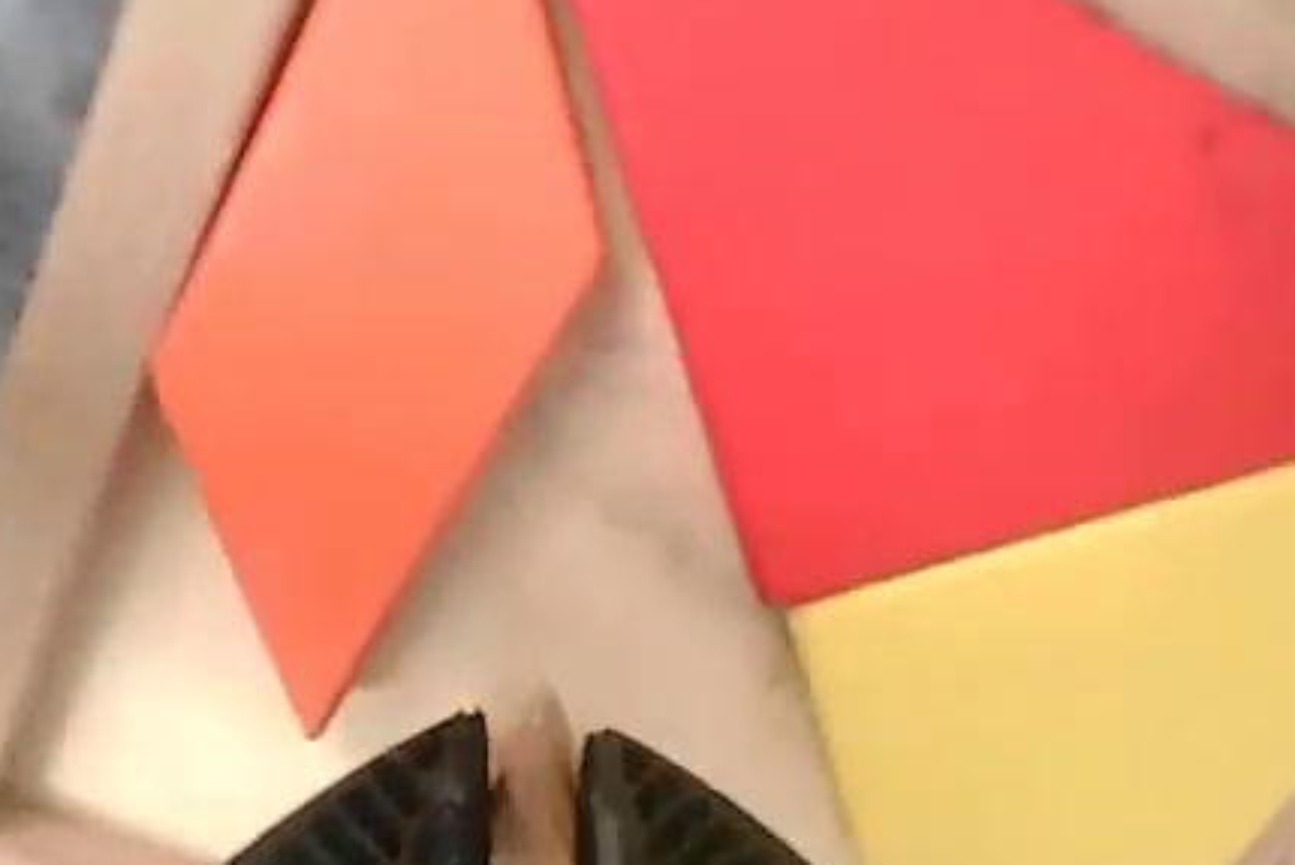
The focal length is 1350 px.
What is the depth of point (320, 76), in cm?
9.4
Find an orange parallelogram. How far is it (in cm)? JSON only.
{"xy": [386, 278], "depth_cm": 10.0}
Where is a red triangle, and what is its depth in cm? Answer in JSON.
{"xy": [986, 221], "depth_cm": 9.7}
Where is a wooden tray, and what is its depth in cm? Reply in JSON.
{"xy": [55, 459], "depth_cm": 10.8}
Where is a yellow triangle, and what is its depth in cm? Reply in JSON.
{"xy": [1106, 733], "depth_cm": 11.7}
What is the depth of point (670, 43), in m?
0.092
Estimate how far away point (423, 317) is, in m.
0.101
